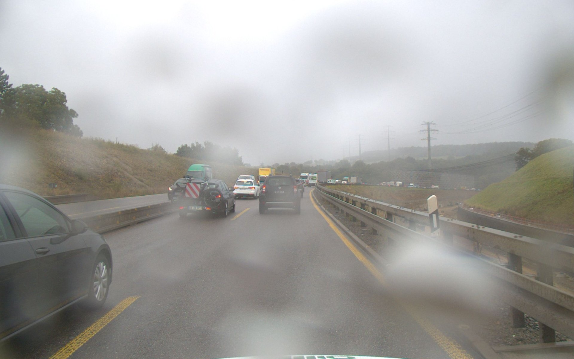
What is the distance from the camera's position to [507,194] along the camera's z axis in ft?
21.4

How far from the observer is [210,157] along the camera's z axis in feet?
55.8

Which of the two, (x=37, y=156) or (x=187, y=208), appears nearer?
(x=187, y=208)

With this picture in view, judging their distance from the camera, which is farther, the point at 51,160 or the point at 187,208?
the point at 51,160

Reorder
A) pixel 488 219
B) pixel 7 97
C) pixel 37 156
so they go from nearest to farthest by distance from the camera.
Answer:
pixel 488 219 → pixel 37 156 → pixel 7 97

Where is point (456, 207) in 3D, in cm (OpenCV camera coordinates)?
(230, 41, 675)

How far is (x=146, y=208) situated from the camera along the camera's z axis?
16.6 m

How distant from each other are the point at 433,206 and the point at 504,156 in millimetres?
1130

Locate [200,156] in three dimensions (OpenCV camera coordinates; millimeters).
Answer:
(-3188, -653, 16900)

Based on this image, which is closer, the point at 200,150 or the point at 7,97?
the point at 200,150

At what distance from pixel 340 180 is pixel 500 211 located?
2498cm

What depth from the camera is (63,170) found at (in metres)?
45.8

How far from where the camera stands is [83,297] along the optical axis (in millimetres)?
5118

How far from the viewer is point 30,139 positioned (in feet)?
162

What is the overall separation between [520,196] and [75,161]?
170 feet

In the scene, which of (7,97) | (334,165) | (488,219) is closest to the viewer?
(488,219)

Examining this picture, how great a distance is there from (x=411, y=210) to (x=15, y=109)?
80.6 meters

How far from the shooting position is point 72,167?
46691 millimetres

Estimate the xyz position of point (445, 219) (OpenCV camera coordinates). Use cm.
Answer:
(212, 56, 665)

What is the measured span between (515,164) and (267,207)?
46.7 ft

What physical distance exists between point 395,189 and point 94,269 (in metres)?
4.02

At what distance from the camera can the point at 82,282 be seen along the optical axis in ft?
16.9

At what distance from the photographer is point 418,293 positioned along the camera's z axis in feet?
21.6
